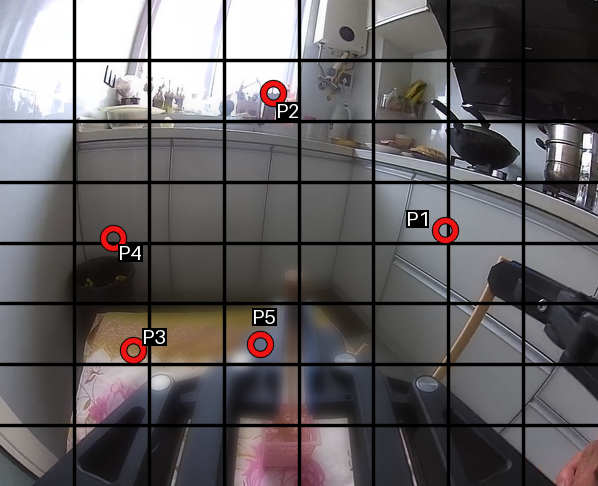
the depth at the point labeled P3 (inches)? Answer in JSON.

{"estimate_in": 17.8}

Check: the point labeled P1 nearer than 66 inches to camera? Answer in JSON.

{"estimate": true}

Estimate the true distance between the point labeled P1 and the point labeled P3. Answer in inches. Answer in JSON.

{"estimate_in": 36.7}

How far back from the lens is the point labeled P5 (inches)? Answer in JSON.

{"estimate_in": 3.6}

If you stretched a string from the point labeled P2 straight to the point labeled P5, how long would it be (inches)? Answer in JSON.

{"estimate_in": 66.5}

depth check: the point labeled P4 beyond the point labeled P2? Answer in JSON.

{"estimate": false}

